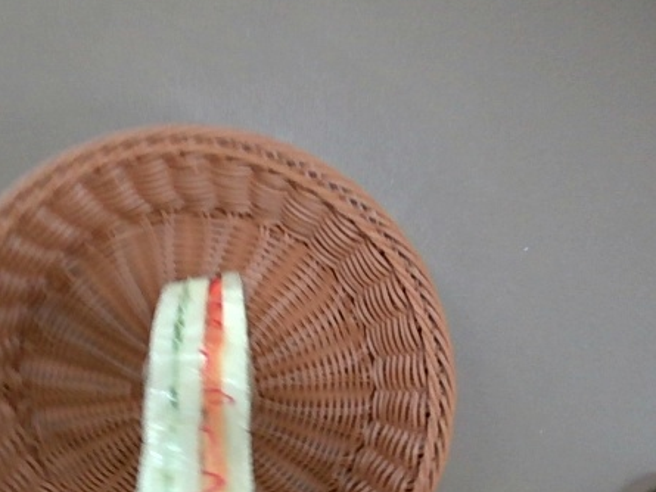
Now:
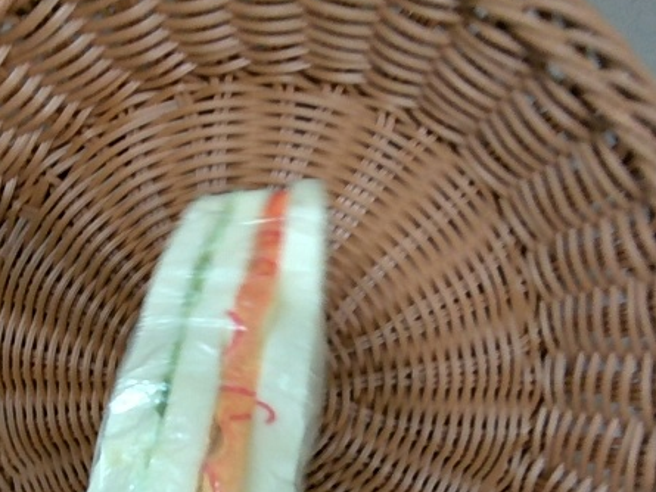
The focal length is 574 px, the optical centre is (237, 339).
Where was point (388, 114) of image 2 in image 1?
[265, 227]
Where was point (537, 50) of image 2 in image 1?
[330, 201]
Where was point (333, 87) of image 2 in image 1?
[233, 214]
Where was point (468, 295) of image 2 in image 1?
[322, 328]
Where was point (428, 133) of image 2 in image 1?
[289, 237]
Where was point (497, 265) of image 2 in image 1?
[337, 309]
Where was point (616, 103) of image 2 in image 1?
[371, 226]
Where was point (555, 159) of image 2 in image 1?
[353, 251]
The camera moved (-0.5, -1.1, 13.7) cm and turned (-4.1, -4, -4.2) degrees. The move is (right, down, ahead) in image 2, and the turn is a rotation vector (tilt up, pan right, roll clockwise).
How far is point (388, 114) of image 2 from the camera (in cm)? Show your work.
Same point in image 1: (265, 227)
Lens distortion: small
Corrected for the turn = (265, 227) rotated by (4.1, 4, 4.2) degrees = (316, 187)
Shift in y = 187 - 114 = 73 px
Pixels from centre = 187 - 339 = -152 px
Depth = (focal length * move down - pixels from centre * move ahead) / shift = (574 * (-1.1) - (-152) * 13.7) / 73 = (-631.4 - (-2082.4)) / 73 = 1451 / 73 = 19.9 cm
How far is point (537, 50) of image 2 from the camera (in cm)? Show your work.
Same point in image 1: (330, 201)
Lens distortion: small
Corrected for the turn = (330, 201) rotated by (4.1, 4, 4.2) degrees = (386, 163)
Shift in x = 386 - 537 = -151 px
Pixels from centre = 386 - 237 = 149 px
Depth = (focal length * move right - pixels from centre * move ahead) / shift = (574 * (-0.5) - 149 * 13.7) / (-151) = (-287 - 2041.3) / (-151) = -2328.3 / (-151) = 15.4 cm
